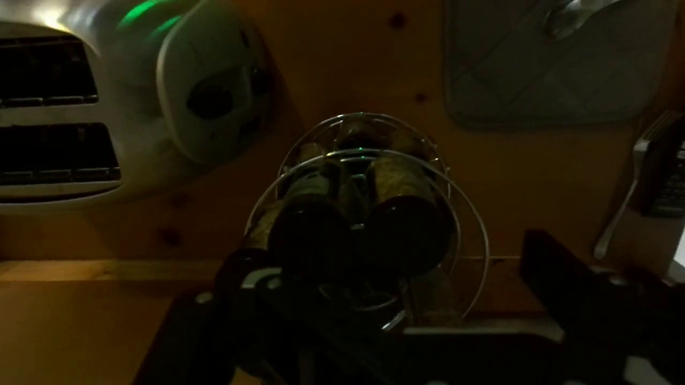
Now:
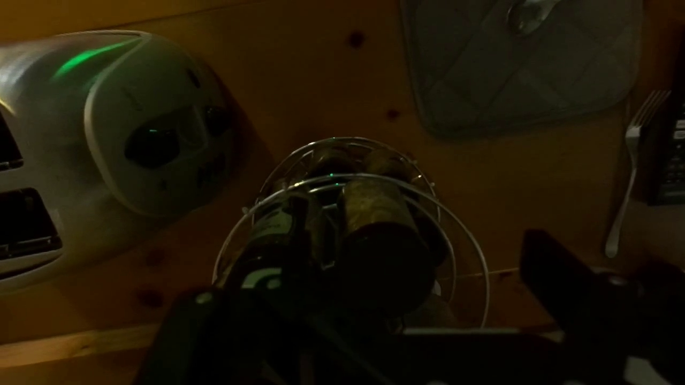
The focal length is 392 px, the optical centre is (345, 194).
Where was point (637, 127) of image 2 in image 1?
[645, 142]
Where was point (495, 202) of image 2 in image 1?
[501, 193]
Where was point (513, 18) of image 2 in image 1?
[549, 23]
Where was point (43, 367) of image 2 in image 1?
[67, 285]
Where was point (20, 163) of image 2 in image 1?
[95, 99]
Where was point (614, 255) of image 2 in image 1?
[602, 257]
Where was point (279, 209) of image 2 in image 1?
[317, 173]
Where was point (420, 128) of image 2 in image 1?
[443, 114]
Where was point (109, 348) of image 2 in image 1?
[128, 277]
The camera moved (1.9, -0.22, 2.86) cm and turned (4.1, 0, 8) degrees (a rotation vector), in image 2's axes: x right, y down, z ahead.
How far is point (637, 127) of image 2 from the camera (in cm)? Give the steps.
Same point in image 1: (645, 142)
Lens distortion: small
Without the rotation = (645, 142) rotated by (-4.1, 0, -8) degrees = (634, 130)
Shift in x = 634 − 637 = -3 px, too small to triangulate
Depth ≈ 40.2 cm
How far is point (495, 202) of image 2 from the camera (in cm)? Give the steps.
Same point in image 1: (501, 193)
Lens distortion: small
Without the rotation = (501, 193) rotated by (-4.1, 0, -8) degrees = (501, 199)
Shift in x = 501 − 495 = 6 px, too small to triangulate
Depth ≈ 42.3 cm
